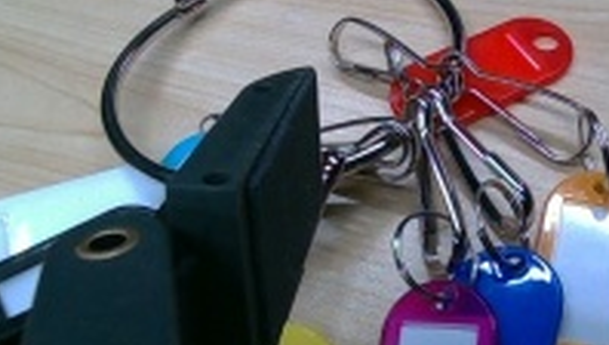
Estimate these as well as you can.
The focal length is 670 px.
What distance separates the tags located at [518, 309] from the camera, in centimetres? 11.7 cm
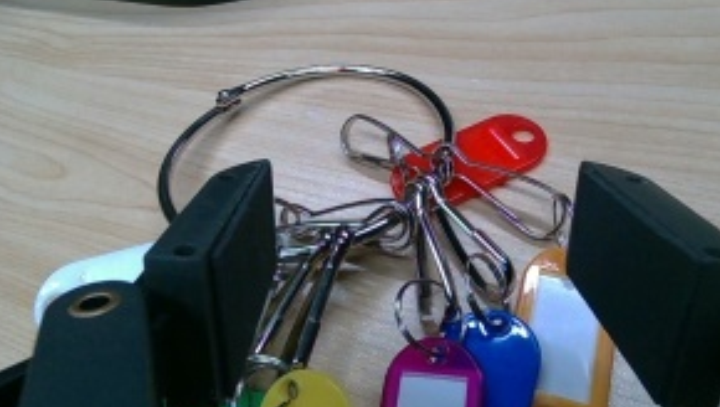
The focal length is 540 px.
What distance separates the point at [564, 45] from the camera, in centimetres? 17.9 cm
